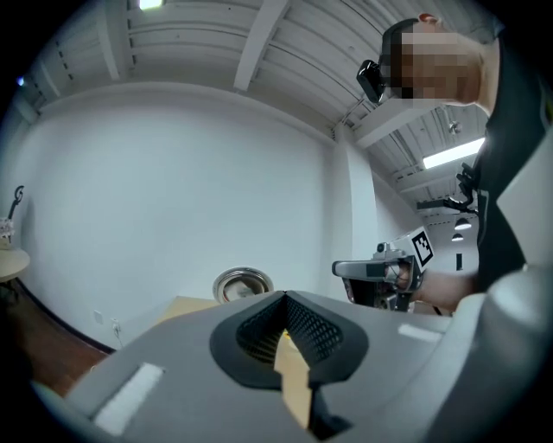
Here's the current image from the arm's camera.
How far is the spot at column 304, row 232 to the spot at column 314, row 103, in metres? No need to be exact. approx 1.54 m
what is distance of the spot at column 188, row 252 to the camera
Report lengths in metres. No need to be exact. It's about 0.76 m away.
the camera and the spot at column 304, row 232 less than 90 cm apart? no
